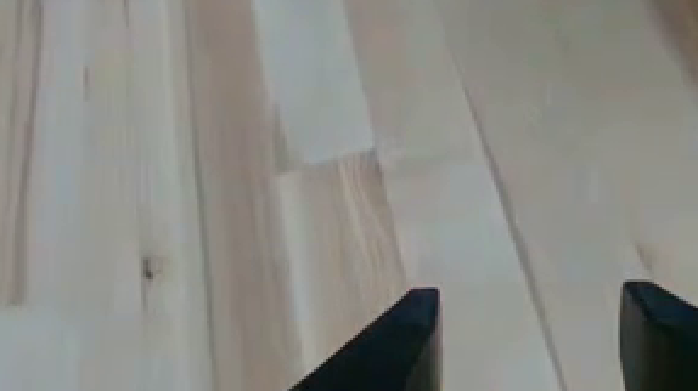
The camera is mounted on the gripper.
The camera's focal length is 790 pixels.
In this image, is point (402, 15) over 86 cm away from the camera? Answer: no
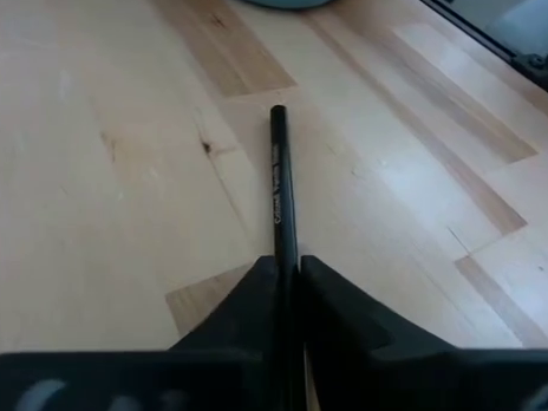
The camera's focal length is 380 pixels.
In this image, is point (447, 152) over 30 cm away from the camera? Answer: no
